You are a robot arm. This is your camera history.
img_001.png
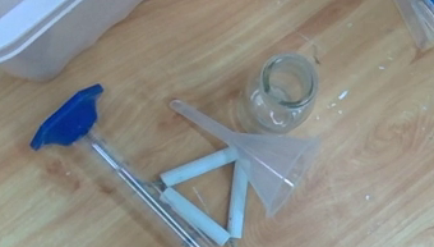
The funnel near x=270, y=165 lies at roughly 37.7 cm from the camera.
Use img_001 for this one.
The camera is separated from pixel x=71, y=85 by 39.7 cm.
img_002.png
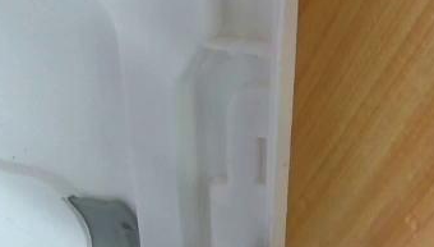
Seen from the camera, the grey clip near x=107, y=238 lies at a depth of 17.6 cm.
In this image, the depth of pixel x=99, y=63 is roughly 15.5 cm.
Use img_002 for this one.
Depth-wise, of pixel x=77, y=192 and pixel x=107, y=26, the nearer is pixel x=107, y=26.
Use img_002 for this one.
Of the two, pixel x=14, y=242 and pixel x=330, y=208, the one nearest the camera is pixel x=330, y=208.
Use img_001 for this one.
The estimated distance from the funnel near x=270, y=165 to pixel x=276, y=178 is 1.0 cm.
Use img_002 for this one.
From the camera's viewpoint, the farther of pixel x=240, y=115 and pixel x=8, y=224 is pixel x=8, y=224.
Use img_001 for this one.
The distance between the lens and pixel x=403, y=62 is 42.3 cm.
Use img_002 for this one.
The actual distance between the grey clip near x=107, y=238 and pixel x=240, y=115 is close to 6.4 cm.
